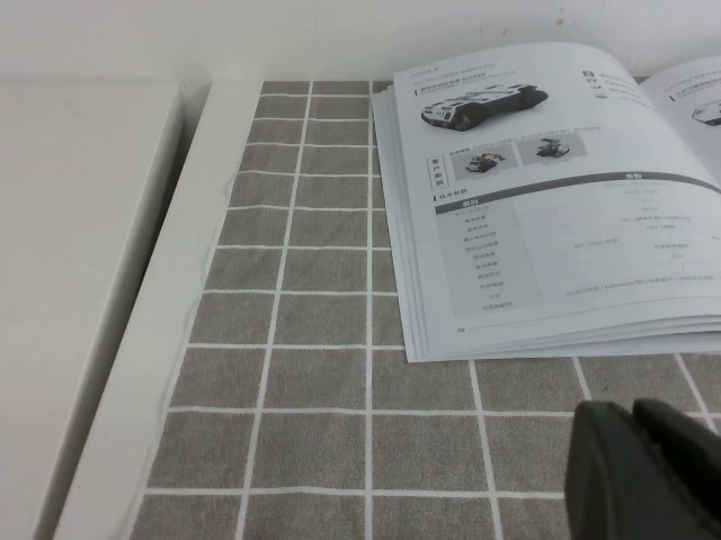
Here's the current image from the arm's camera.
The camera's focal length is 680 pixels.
1. Give me the range from the camera to the spot at pixel (x=329, y=520).
(1) 27.8 centimetres
(2) 54.5 centimetres
(1)
2. Roughly how far is the spot at pixel (x=329, y=520) from the spot at pixel (x=594, y=106) in the actual scene?
(1) 21.5 centimetres
(2) 51.9 centimetres
(3) 33.4 centimetres
(3)
3. how far away is the spot at pixel (x=219, y=221) from the camera in this shot
(1) 43.4 centimetres
(2) 24.8 centimetres
(3) 14.2 centimetres
(1)
